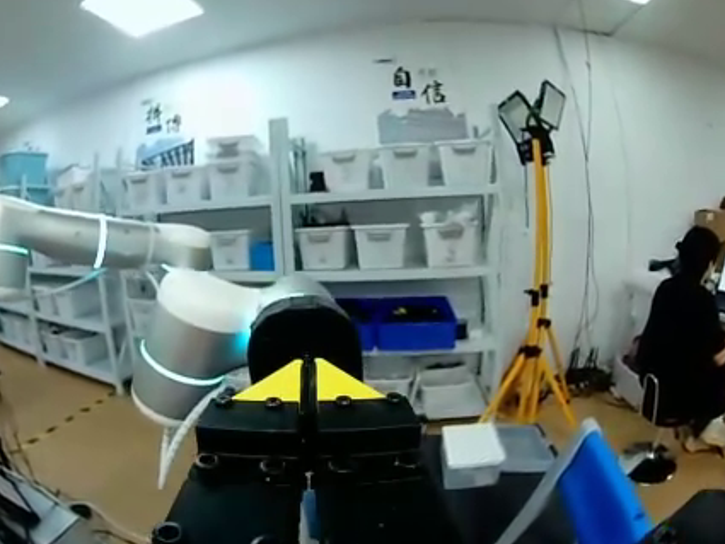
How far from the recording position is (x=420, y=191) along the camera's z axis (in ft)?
5.827

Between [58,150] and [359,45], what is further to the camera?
[58,150]

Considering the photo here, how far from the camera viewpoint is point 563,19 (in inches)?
74.00

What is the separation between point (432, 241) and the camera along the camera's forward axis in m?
1.808

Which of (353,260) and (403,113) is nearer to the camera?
(353,260)

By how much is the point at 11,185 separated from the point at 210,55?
2.202m

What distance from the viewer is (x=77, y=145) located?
2.479 metres

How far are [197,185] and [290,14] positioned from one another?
4.325ft

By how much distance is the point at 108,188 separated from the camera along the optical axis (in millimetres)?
2086

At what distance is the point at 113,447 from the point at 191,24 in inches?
109.40

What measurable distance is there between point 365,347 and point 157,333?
1616 millimetres

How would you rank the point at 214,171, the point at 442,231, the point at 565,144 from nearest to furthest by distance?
the point at 442,231, the point at 214,171, the point at 565,144

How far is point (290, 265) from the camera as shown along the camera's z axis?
191.2 centimetres

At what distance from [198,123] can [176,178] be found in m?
0.697

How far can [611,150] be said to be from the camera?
6.937 feet

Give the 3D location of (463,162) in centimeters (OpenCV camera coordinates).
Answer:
(53.4, -54.9, 176.0)

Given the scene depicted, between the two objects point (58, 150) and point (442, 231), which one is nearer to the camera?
point (442, 231)

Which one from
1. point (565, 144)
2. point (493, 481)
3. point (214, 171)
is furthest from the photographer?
point (565, 144)

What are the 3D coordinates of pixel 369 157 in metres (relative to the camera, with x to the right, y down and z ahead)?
(0.045, -0.608, 1.864)

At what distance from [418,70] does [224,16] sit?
4.534 feet

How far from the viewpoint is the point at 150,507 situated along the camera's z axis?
117.2 centimetres

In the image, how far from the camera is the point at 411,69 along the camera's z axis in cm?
217.7

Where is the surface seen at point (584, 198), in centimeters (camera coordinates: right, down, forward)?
(158.4, -45.8, 215.8)
